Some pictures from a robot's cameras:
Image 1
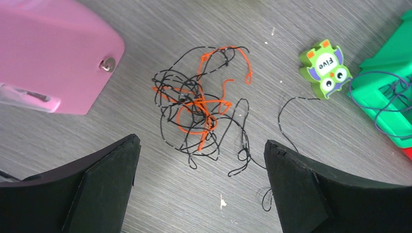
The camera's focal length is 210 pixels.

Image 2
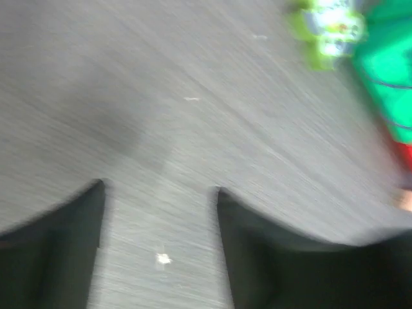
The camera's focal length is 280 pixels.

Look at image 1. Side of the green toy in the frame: right.
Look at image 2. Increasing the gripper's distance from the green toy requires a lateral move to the left.
